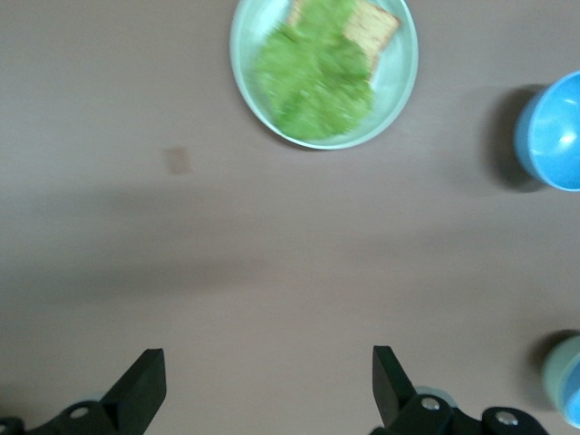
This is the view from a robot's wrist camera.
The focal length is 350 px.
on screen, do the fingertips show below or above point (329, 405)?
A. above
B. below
A. above
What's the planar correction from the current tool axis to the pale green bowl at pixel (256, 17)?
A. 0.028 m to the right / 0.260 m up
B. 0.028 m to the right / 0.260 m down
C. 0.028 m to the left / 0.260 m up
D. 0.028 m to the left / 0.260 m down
C. 0.028 m to the left / 0.260 m up
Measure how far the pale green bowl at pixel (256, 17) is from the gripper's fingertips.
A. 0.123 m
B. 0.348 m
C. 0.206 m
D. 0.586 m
B. 0.348 m
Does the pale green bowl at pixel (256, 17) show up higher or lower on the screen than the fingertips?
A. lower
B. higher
B. higher
